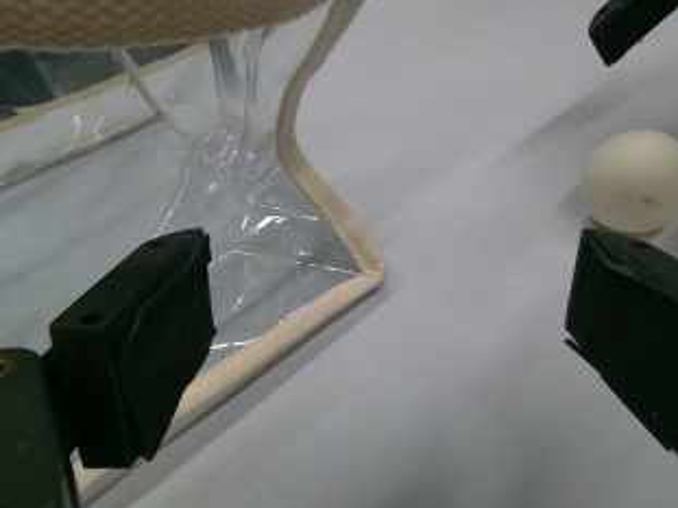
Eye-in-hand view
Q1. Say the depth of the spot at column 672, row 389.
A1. 7.1 cm

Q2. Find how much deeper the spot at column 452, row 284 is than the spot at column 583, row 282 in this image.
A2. 9.6 cm

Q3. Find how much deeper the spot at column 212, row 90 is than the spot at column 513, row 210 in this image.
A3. 15.5 cm

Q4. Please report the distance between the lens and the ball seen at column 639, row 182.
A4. 16.8 cm

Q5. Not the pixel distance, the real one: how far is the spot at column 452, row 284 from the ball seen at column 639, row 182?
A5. 7.8 cm

